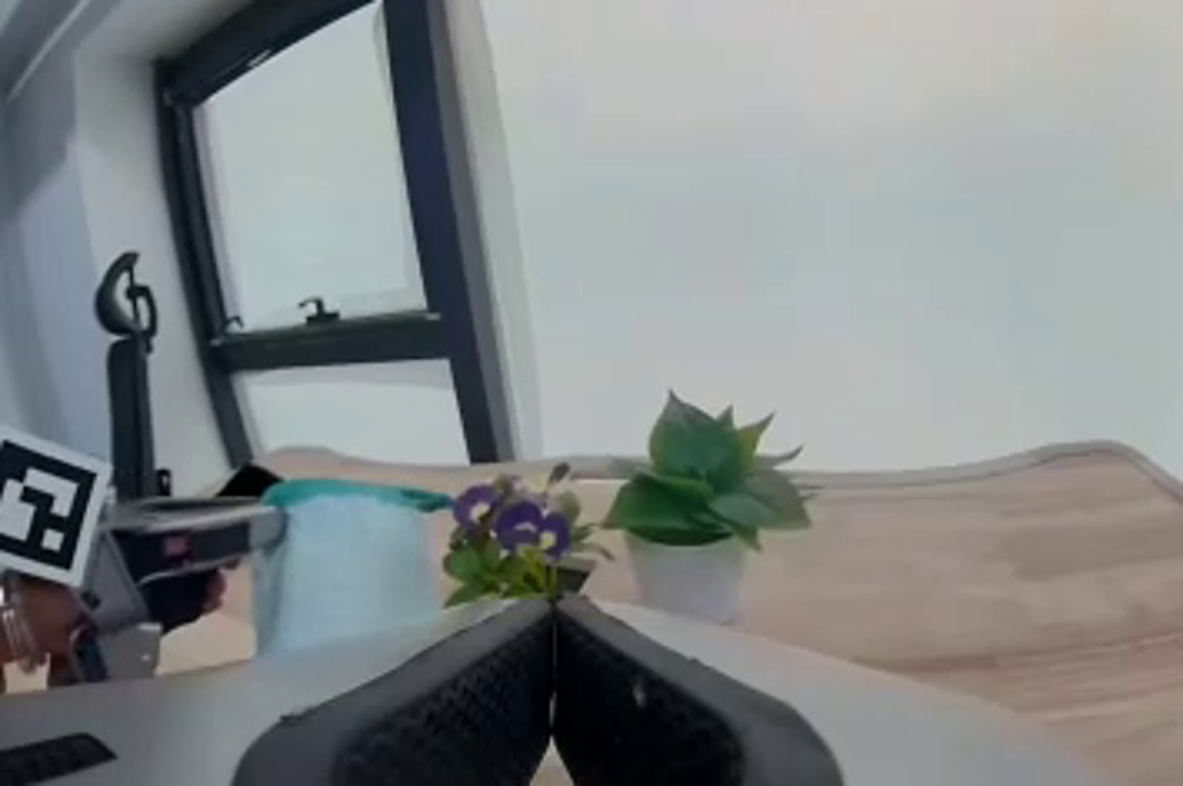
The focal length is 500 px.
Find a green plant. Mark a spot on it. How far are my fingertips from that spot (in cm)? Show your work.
Where the fingertips would meet: pixel (523, 591), depth ~ 10.7 cm
Green plant: pixel (704, 487), depth ~ 32.9 cm
Forward = object depth - fingertip depth = 32.9 - 10.7 = 22.2 cm
Right of the fingertips ~ 10.9 cm
Down from the fingertips ~ 3.8 cm
Straight-line distance = sqrt(forward**2 + right**2 + down**2) = sqrt(22.2**2 + 10.9**2 + 3.8**2) = 25.0 cm
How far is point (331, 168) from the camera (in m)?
1.07
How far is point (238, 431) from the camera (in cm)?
136.4
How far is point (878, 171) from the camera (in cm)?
75.6
